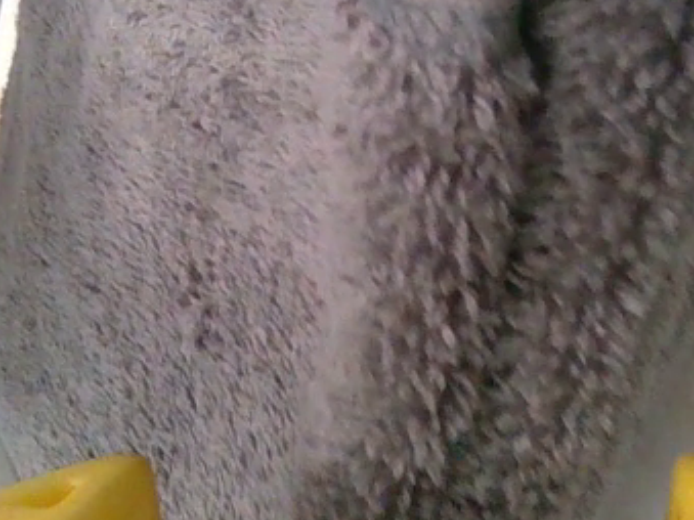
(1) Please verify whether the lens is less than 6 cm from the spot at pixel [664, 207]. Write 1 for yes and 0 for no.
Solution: 0
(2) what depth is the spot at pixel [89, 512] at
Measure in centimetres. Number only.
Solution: 8.1
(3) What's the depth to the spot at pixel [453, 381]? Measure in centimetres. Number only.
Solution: 10.1
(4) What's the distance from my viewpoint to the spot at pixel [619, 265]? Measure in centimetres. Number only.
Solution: 9.5
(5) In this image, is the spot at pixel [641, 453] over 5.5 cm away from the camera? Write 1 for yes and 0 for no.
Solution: 1
